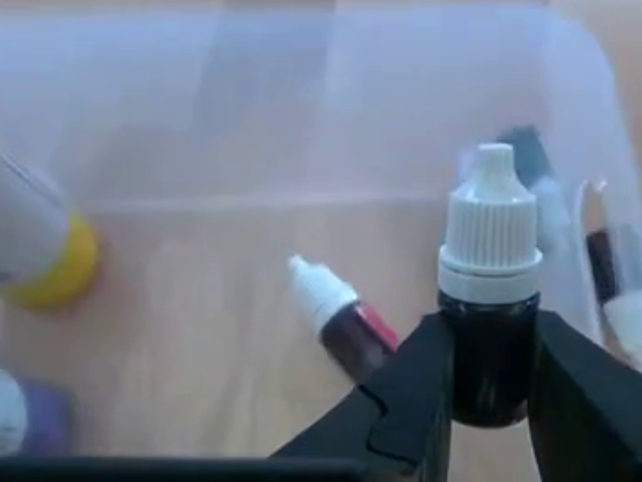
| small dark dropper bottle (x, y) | (488, 341) |
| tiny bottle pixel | (346, 321) |
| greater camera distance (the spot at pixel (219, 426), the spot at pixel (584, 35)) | The spot at pixel (584, 35) |
